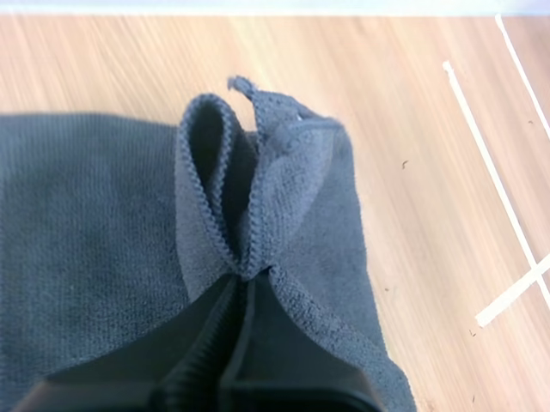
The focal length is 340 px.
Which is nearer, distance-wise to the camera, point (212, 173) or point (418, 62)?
point (212, 173)

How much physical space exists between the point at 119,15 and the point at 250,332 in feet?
0.741

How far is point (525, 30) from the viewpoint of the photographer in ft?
1.565

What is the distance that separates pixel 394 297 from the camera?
0.260 m

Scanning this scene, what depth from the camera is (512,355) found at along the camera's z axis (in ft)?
0.994

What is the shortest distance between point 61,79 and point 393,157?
0.830 ft

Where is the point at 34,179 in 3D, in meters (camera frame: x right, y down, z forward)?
(-0.125, -0.012, 0.168)

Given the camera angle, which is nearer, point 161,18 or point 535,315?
point 161,18

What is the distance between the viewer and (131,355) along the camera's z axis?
0.061m

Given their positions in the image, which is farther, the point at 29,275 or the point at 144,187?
the point at 144,187

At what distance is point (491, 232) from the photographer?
334 mm

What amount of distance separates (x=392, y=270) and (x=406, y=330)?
0.047 meters

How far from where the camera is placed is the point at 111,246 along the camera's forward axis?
17.2 centimetres

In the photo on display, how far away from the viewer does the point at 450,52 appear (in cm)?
38.3

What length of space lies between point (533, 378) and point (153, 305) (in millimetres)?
348

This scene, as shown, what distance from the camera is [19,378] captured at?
146 mm

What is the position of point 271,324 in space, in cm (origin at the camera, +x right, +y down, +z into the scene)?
(-0.2, 2.9, 8.1)
